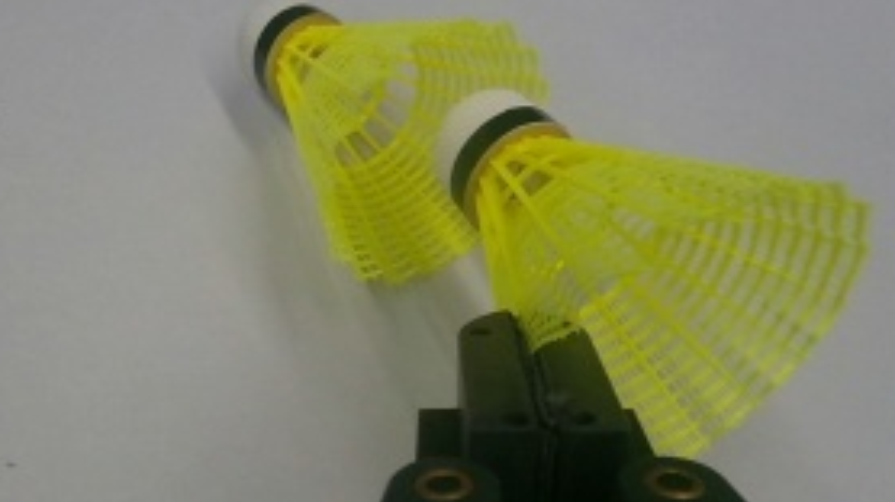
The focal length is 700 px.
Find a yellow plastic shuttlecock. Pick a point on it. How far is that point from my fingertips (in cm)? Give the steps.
Where the fingertips would meet: at (513, 378), depth ≈ 11.2 cm
Yellow plastic shuttlecock: at (333, 78), depth ≈ 16.7 cm
Ahead = object depth - fingertip depth = 16.7 - 11.2 = 5.5 cm
Right of the fingertips ≈ -3.9 cm
Down from the fingertips ≈ -6.8 cm
Distance = √(ahead² + right² + down²) = √(5.5² + (-3.9)² + (-6.8)²) = 9.6 cm
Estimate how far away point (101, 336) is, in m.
0.16
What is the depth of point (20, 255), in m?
0.17
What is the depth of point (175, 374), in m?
0.16
